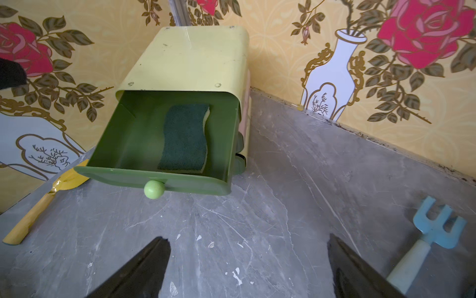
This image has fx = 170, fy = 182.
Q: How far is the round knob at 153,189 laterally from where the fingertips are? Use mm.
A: left 113
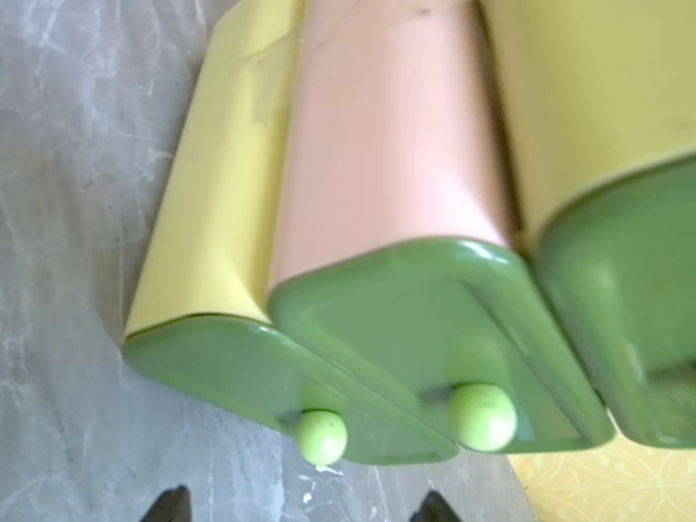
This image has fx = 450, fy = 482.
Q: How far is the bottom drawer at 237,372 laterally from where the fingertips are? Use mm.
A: left 21
